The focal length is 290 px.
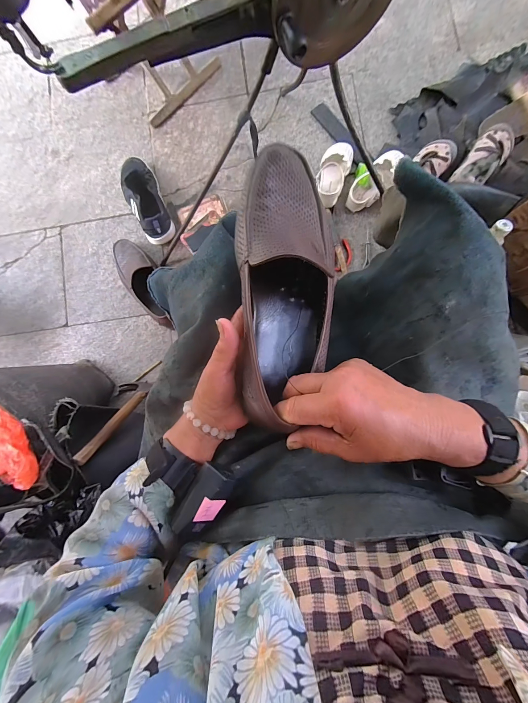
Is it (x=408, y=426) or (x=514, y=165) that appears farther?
(x=514, y=165)

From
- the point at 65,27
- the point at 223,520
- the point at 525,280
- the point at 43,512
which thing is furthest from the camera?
the point at 65,27

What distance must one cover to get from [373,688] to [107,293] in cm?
90.8

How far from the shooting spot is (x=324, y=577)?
0.204 metres

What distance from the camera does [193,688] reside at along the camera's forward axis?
0.547 feet

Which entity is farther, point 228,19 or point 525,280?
point 525,280

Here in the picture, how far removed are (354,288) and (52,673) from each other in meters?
0.466

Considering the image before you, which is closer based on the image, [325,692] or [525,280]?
[325,692]

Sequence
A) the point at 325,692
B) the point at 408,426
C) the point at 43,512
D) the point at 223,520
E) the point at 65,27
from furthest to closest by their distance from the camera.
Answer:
1. the point at 65,27
2. the point at 43,512
3. the point at 223,520
4. the point at 408,426
5. the point at 325,692

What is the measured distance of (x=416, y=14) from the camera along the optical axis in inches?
31.81

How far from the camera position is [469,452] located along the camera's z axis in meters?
0.214

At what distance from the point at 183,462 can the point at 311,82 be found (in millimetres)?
1026

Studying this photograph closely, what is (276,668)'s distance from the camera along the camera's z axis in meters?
0.157

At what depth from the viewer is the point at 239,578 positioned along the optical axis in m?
0.220

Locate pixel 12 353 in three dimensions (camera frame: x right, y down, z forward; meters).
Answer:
(-0.753, 0.007, 0.876)

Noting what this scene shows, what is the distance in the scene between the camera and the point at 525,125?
0.689 meters

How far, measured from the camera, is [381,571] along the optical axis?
22.3 cm

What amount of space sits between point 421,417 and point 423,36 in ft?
3.705

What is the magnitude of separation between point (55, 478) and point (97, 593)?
430mm

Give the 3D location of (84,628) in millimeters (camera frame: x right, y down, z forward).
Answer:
(-133, 206, 218)

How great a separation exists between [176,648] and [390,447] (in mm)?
188

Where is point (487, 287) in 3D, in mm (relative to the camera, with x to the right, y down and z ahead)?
(237, -68, 310)

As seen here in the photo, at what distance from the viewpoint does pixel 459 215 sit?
12.46 inches
